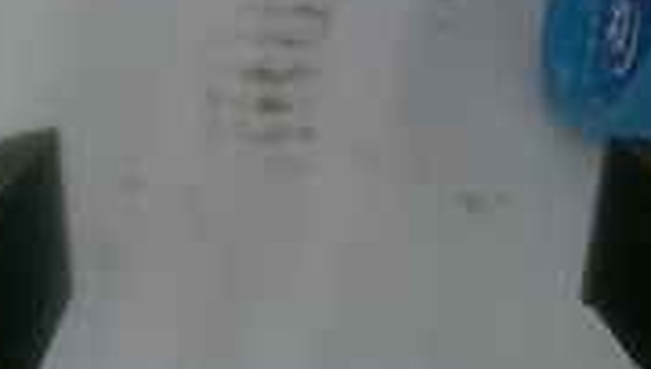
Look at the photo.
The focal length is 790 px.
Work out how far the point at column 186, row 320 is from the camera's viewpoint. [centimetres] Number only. 29.5
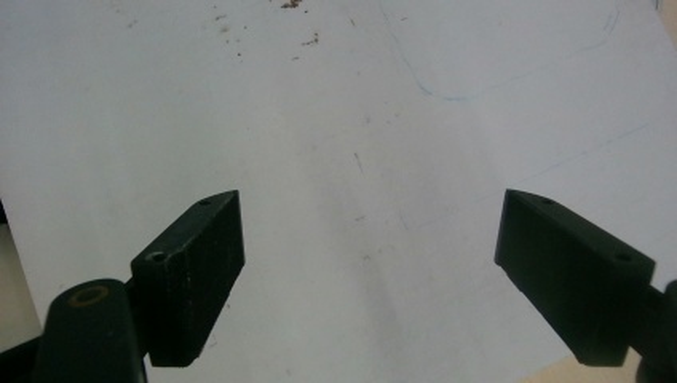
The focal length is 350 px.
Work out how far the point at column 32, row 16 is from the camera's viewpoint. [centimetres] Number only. 24.9
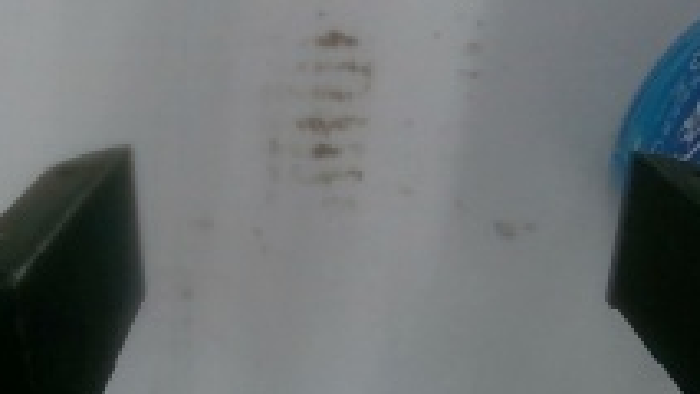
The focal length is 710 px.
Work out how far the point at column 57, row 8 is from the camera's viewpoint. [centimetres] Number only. 28.6
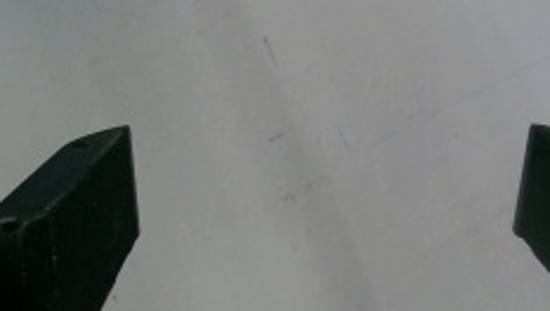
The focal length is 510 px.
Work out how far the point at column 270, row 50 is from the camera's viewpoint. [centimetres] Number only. 23.2
